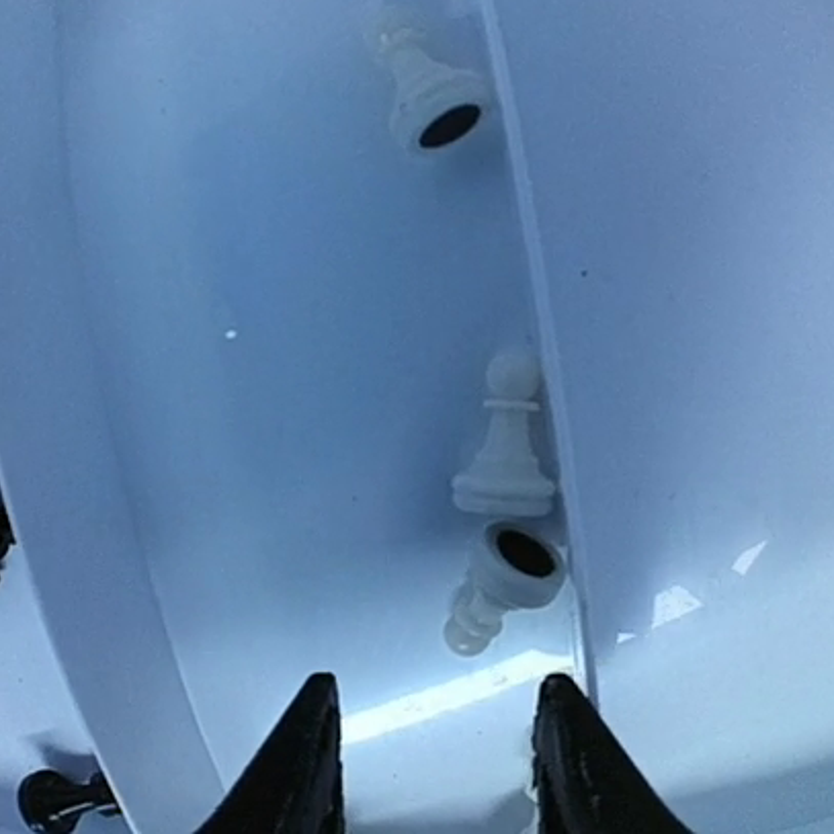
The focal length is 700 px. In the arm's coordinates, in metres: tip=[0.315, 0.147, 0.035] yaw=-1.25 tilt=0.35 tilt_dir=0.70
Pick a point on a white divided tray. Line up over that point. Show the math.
White divided tray: pixel (761, 197)
Going straight down, the gripper lands at: (457, 636)
Offset right in the image ≈ 0.051 m
Offset up in the image ≈ 0.074 m
Image right, in the arm's axes = (cos(yaw), sin(yaw)) = (cos(-1.25), sin(-1.25)) = (0.315, -0.949)
Image up, in the arm's axes = (-sin(yaw), cos(yaw)) = (0.949, 0.315)
Move = offset right * image right + offset up * image up = 0.051 * (0.315, -0.949) + 0.074 * (0.949, 0.315) = (0.086, -0.025) m
Target = tip + move = (0.315, 0.147) + (0.086, -0.025) = (0.401, 0.122) m
Distance to move = sqrt(0.086^2 + (-0.025)^2) = 0.090 m
Lined up already (within 0.02 m)? 0.090 >= 0.02, so no
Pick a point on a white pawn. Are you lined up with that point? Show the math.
White pawn: pixel (503, 484)
Going straight down, the gripper lands at: (457, 636)
Offset right in the image ≈ 0.008 m
Offset up in the image ≈ 0.028 m
Image right, in the arm's axes = (cos(yaw), sin(yaw)) = (cos(-1.25), sin(-1.25)) = (0.315, -0.949)
Image up, in the arm's axes = (-sin(yaw), cos(yaw)) = (0.949, 0.315)
Move = offset right * image right + offset up * image up = 0.008 * (0.315, -0.949) + 0.028 * (0.949, 0.315) = (0.029, 0.001) m
Target = tip + move = (0.315, 0.147) + (0.029, 0.001) = (0.344, 0.148) m
Distance to move = sqrt(0.029^2 + 0.001^2) = 0.029 m
Lined up (within 0.02 m)? 0.029 >= 0.02, so no
